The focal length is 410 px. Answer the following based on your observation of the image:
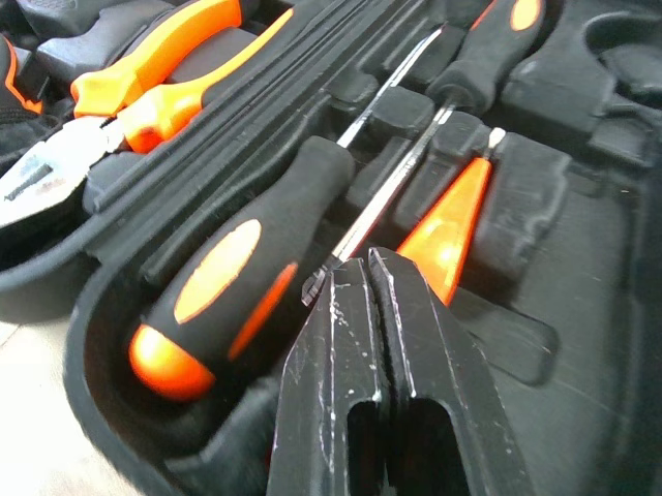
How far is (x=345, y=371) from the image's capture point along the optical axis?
0.198 feet

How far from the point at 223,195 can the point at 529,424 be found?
0.333 feet

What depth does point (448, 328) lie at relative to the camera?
0.066 meters

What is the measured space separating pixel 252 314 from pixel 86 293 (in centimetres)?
3.9

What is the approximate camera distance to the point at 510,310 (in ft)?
0.388

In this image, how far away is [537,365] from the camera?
0.358ft

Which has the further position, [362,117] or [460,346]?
[362,117]

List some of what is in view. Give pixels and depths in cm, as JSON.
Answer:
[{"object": "tester screwdriver", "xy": [447, 230], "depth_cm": 11.4}]

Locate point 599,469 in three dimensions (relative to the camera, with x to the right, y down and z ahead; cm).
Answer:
(6.3, 5.2, 9.5)

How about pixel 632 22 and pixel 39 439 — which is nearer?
pixel 39 439

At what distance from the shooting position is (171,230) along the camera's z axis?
10.9 cm

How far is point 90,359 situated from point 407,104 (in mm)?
120

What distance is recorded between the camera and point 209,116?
0.412 ft

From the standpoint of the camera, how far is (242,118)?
0.129 m

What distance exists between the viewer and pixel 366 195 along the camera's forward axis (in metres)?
0.125

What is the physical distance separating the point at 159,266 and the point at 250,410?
4.5cm

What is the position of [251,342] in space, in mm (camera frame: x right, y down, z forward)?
(-20, 24, 105)

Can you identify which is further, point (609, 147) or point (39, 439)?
point (609, 147)
